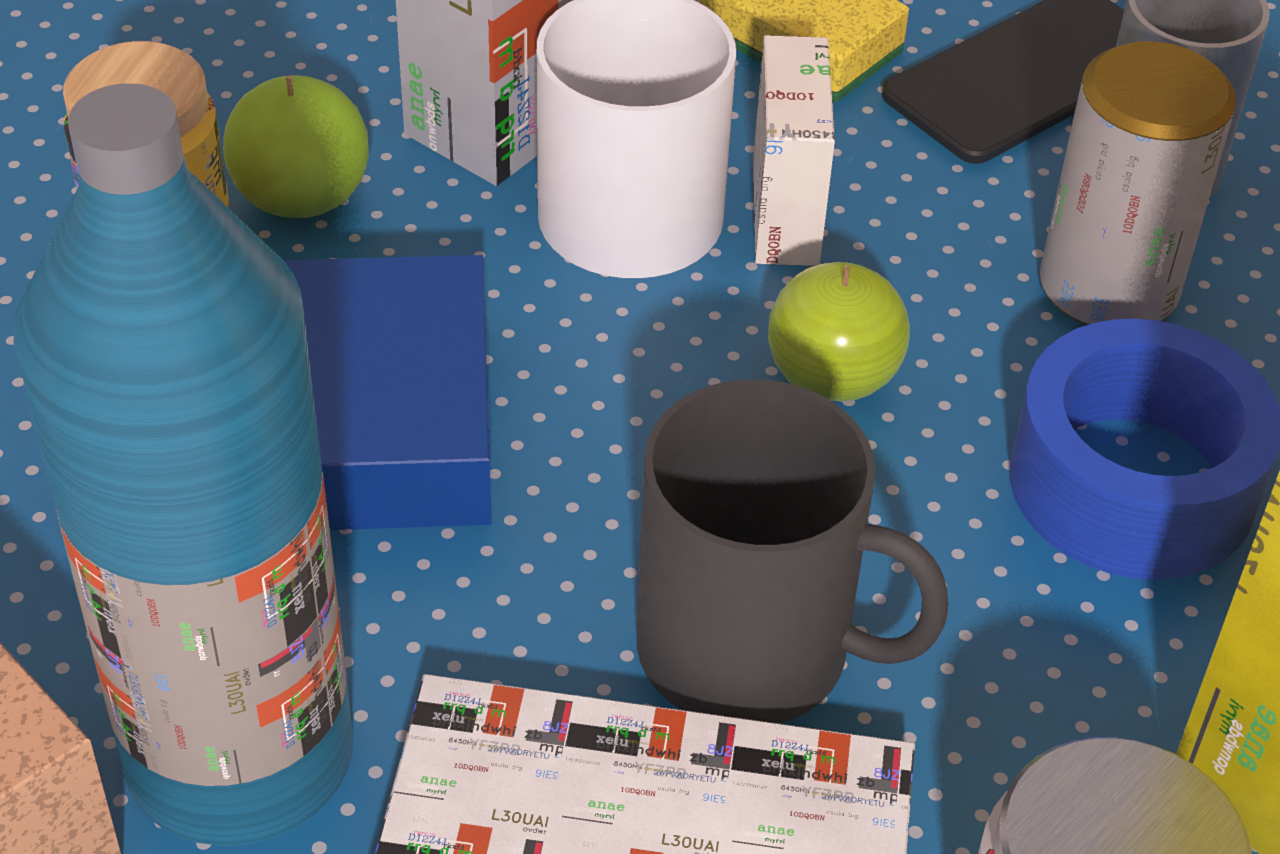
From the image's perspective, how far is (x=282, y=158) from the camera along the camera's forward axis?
3.307 feet

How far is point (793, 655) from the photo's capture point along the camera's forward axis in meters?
0.830

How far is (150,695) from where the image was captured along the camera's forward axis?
75.2 centimetres

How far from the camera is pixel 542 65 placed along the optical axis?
3.207 ft

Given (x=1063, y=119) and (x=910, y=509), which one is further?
(x=1063, y=119)

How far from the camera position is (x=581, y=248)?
102.6 cm

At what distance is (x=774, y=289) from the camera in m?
1.029

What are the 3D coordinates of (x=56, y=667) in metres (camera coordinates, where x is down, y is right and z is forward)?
(0.095, -0.231, 0.870)

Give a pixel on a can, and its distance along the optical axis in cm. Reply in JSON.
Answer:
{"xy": [1135, 182], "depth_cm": 94.7}

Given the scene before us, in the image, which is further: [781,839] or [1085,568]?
[1085,568]

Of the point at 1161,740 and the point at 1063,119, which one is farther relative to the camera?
the point at 1063,119

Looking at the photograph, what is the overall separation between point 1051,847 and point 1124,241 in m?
0.347

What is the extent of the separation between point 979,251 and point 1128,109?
0.445 feet

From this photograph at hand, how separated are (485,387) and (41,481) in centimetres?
19.5

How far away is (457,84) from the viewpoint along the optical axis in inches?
41.11

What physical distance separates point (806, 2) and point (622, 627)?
15.58 inches

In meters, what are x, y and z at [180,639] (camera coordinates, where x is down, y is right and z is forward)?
(0.070, -0.152, 0.724)

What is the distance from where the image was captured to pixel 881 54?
1135 millimetres
